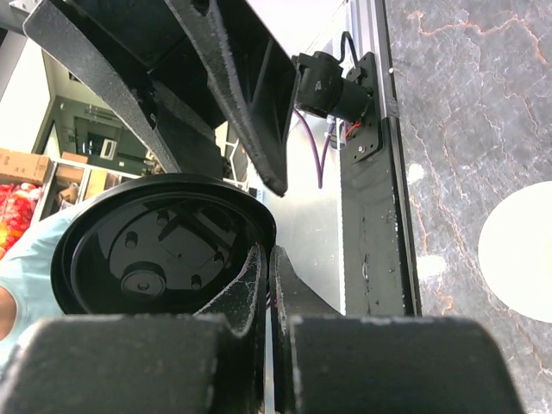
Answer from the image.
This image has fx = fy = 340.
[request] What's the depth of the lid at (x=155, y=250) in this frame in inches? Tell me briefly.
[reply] That's 5.8 inches.
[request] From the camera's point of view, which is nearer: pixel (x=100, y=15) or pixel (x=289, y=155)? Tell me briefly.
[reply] Pixel (x=100, y=15) is nearer the lens.
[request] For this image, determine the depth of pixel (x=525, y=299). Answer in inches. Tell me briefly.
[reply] Roughly 8.6 inches from the viewpoint.
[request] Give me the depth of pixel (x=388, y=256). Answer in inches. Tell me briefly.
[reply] 18.1 inches, roughly.
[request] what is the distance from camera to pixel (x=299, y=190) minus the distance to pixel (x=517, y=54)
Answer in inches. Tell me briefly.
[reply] by 15.3 inches
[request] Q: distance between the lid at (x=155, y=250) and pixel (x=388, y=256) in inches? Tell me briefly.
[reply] About 14.9 inches.
